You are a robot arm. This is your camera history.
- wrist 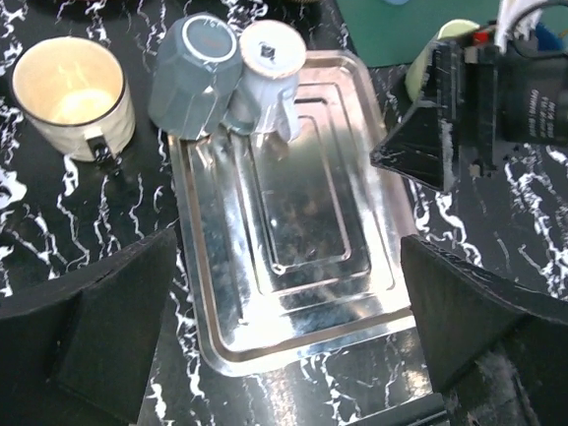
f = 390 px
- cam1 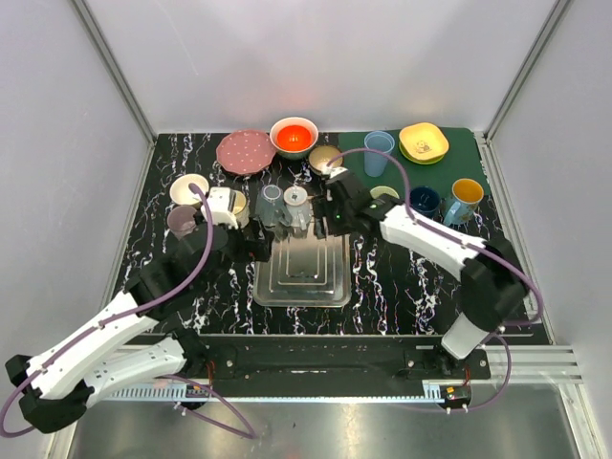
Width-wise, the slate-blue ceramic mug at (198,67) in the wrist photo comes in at 7.3 centimeters.
